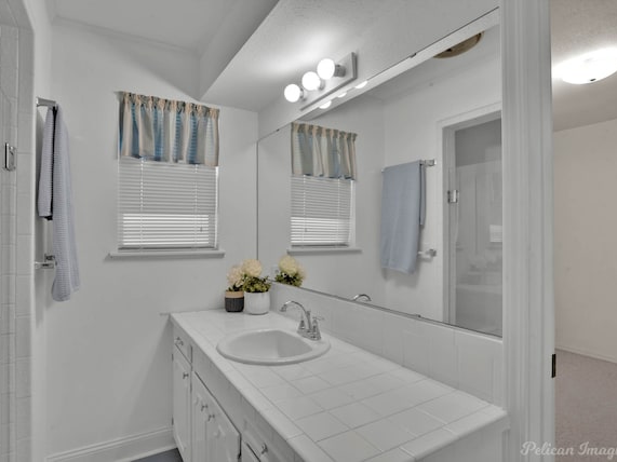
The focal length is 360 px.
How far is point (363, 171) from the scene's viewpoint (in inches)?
69.3

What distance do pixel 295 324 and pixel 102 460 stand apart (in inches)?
56.4

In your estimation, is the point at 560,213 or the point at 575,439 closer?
the point at 575,439

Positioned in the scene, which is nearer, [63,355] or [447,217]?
[447,217]

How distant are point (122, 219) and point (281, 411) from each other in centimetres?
166

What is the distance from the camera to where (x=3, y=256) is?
1.40 metres

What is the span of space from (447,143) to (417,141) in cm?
15

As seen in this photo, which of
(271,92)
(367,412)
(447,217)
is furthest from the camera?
(271,92)

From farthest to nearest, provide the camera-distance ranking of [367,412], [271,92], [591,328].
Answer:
[591,328] → [271,92] → [367,412]

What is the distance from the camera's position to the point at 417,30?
1.43m

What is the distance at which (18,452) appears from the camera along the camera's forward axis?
4.83 feet

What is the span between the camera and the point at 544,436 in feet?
3.52

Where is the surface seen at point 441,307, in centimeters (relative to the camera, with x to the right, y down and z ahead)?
(50, 28, 138)

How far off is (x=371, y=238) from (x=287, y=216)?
758 millimetres

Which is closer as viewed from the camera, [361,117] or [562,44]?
[361,117]

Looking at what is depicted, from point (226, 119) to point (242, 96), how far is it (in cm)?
22

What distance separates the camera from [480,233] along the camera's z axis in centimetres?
126

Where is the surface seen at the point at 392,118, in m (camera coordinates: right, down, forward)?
(0.37, -0.50, 1.62)

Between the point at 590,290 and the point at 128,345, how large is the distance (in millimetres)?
4654

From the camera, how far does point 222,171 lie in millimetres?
2497

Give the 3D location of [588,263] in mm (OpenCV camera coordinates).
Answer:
(3114, 367, 4183)

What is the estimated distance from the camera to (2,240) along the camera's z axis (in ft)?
4.60

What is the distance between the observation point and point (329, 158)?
2008mm
